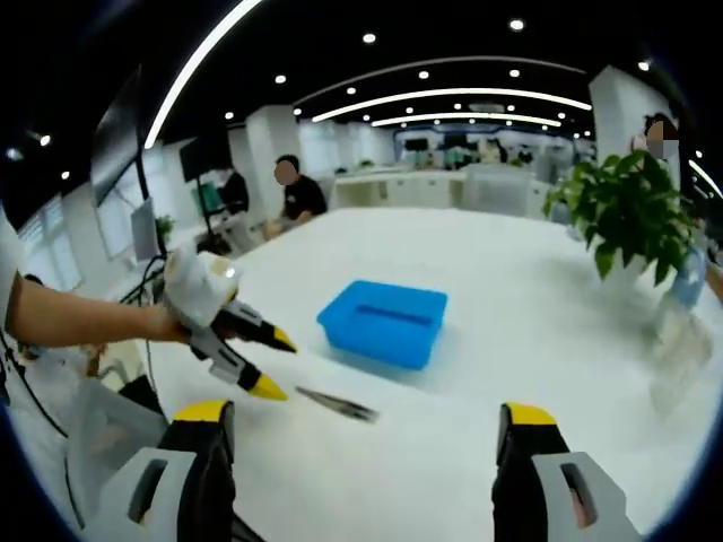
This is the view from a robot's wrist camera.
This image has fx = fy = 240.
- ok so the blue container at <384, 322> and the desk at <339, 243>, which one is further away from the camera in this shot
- The desk
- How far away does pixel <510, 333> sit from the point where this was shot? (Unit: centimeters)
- 32.4 cm
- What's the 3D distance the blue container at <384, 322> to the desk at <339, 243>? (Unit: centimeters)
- 44.2 cm
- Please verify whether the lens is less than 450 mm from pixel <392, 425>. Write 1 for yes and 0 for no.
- 1
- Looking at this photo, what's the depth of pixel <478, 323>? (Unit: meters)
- 0.358 m
